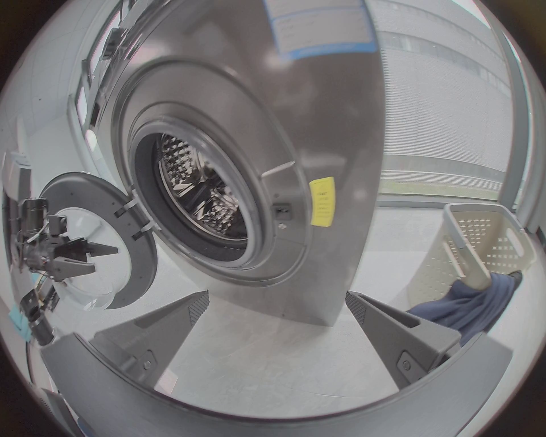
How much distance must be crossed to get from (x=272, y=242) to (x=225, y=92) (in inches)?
7.46

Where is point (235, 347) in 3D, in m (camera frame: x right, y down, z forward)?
(-0.135, 0.459, 0.406)

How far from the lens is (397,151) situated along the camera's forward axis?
65.9 centimetres

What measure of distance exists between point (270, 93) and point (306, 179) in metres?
0.078

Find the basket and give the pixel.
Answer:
[488,239]

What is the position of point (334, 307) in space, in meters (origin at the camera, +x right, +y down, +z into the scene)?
(0.136, 0.200, 0.285)

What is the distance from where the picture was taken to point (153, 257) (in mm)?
352

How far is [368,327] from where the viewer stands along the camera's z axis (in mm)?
65

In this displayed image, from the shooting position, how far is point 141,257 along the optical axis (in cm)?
32.5

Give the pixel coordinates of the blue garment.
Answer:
(472, 305)

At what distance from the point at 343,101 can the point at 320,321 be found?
1.637 ft

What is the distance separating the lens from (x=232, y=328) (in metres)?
0.467

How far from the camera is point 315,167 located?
120mm

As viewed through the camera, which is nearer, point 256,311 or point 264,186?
point 264,186

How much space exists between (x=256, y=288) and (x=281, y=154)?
311 mm

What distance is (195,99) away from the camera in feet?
0.381

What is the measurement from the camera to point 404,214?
70.8 centimetres

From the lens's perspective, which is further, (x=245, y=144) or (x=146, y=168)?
(x=146, y=168)

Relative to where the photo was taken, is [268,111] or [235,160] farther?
[235,160]
